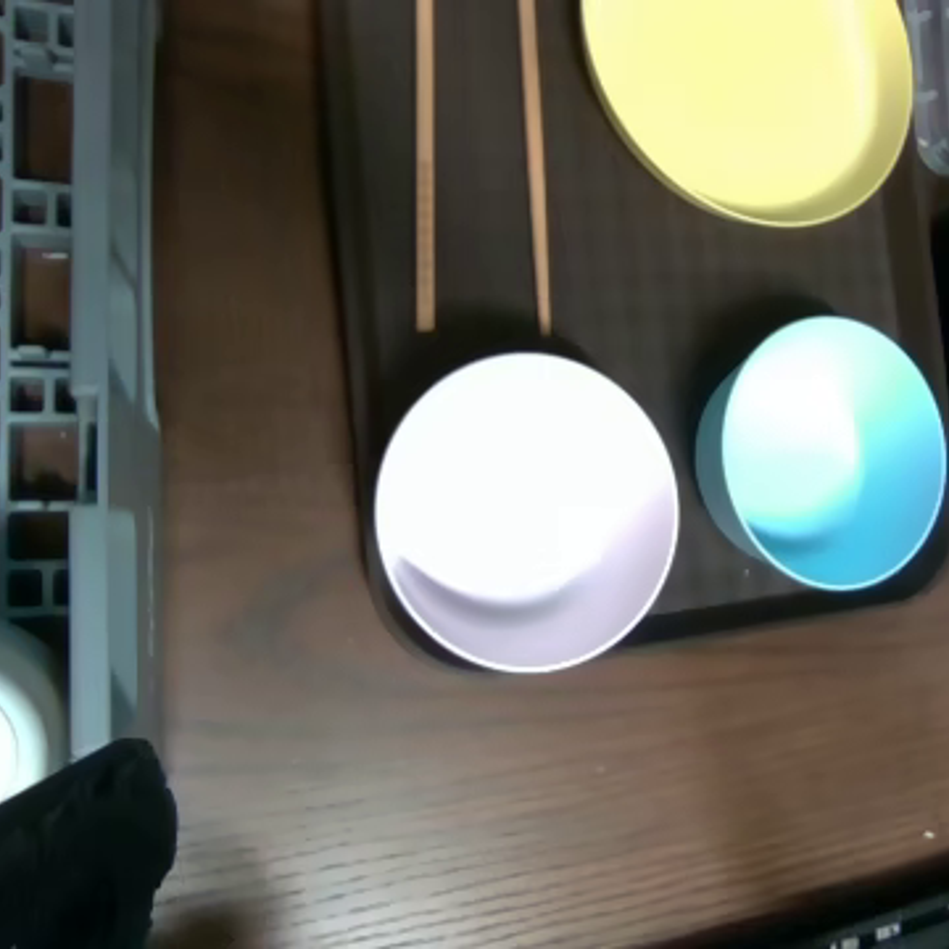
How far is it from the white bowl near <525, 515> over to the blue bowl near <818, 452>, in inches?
6 in.
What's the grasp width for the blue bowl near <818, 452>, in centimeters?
12 cm.
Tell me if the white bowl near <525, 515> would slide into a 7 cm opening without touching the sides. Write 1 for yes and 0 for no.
0
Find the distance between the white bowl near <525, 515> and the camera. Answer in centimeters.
36 cm.
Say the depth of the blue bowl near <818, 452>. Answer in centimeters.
41 cm.
